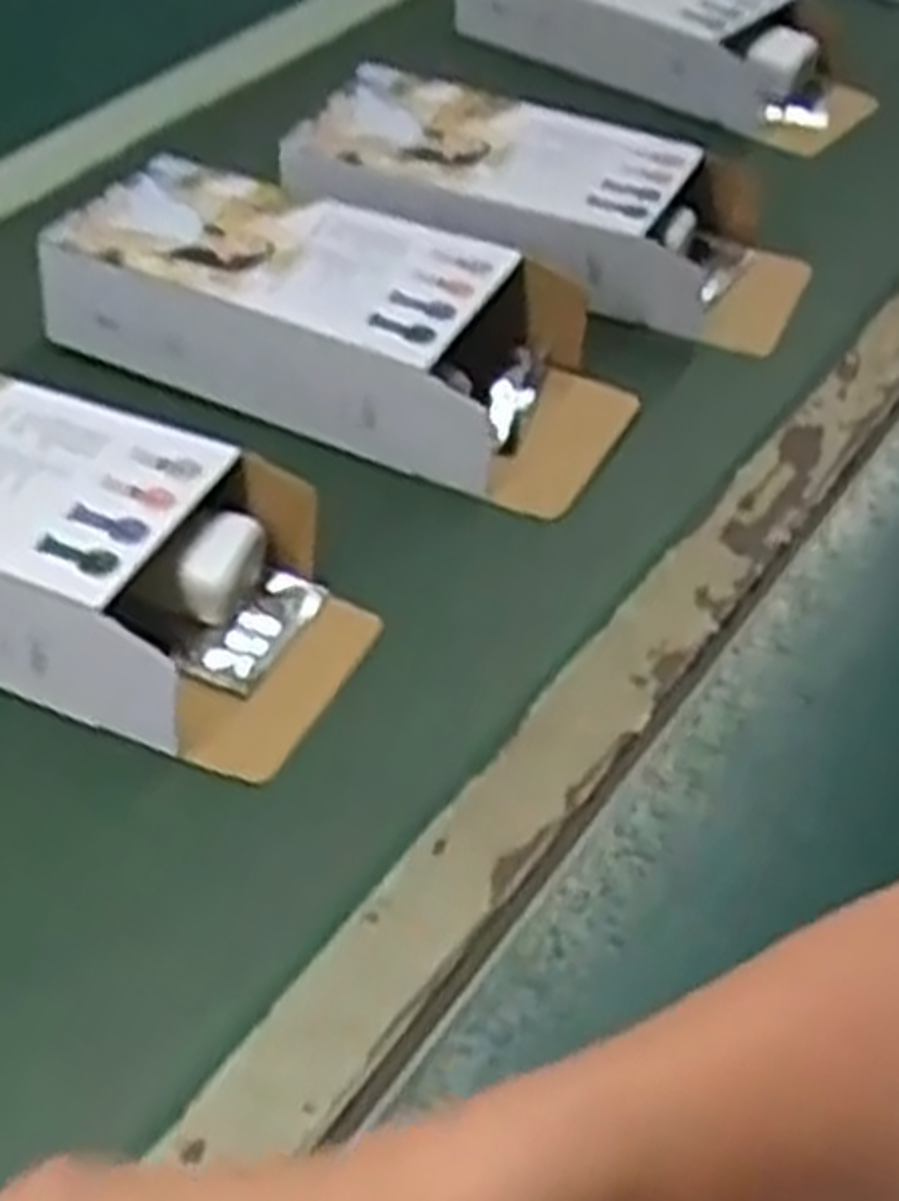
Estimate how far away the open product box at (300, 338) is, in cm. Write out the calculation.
Opposite edges: (45, 228), (627, 429)
Actual size ≈ 28.6 cm
Size in the image = √((627 - 45)² + (429 - 228)²) = 616 px
Focal length ≈ 1600 px
Depth = focal length × actual size / size in the image = 1600 × 28.6 / 616 = 74.3 cm
